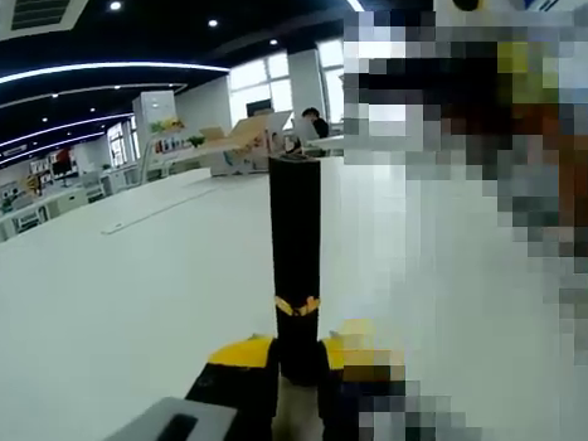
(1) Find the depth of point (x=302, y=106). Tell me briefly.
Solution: About 5.027 m.
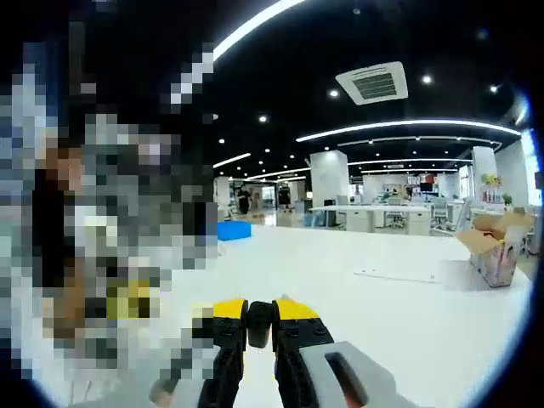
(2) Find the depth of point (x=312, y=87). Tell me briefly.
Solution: About 2.378 m.
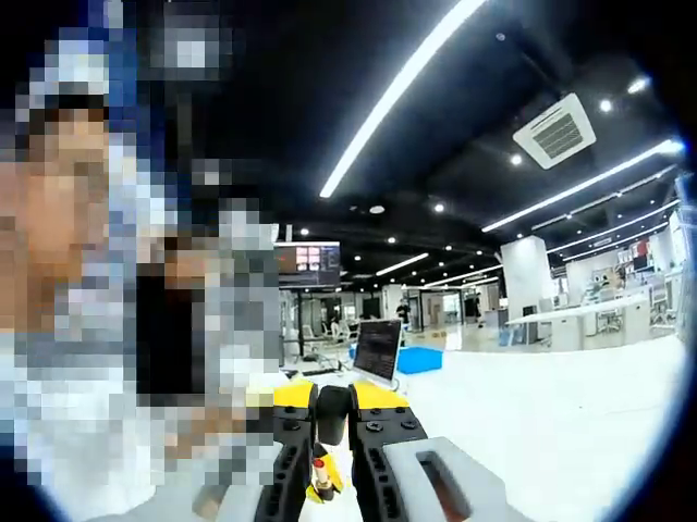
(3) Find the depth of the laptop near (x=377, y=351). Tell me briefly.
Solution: About 0.845 m.
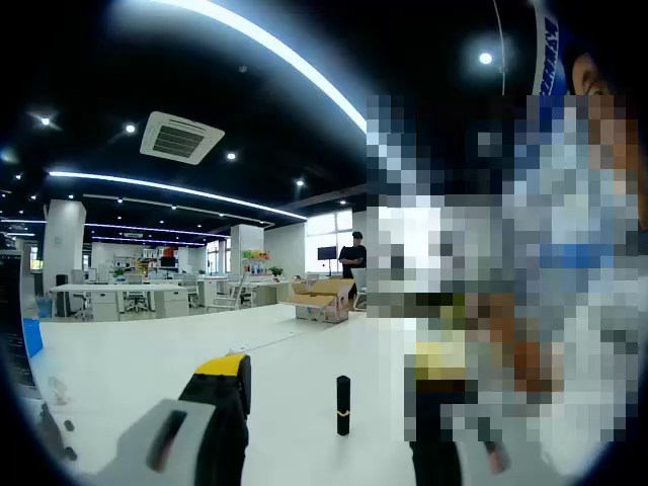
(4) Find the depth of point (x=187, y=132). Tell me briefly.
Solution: About 1.703 m.
